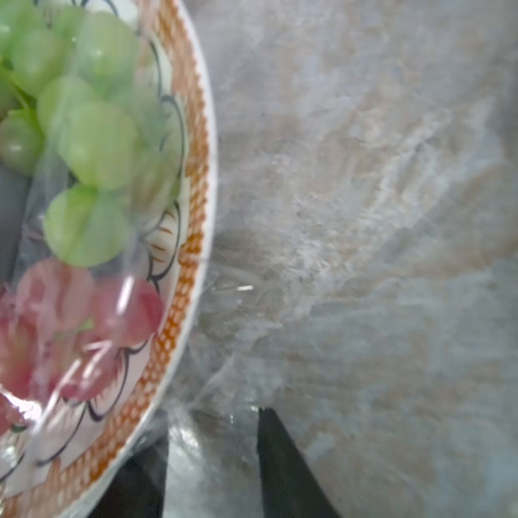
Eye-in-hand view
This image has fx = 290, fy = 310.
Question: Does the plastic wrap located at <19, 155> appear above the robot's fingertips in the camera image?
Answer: yes

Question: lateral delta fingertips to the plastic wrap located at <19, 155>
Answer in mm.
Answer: 65 millimeters left

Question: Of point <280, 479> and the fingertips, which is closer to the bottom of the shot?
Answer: point <280, 479>

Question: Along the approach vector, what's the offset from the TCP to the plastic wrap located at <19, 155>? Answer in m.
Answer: 0.034 meters

